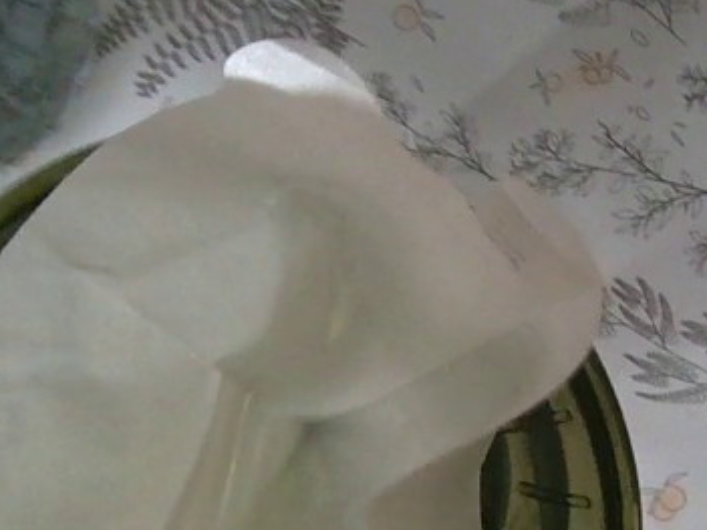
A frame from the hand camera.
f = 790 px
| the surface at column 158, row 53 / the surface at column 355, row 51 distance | 7 cm |
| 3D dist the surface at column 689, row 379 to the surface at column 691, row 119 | 9 cm |
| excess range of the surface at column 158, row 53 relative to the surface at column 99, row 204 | 19 cm |
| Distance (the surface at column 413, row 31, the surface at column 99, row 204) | 19 cm |
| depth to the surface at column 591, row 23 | 25 cm |
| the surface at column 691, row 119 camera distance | 25 cm |
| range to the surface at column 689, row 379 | 25 cm |
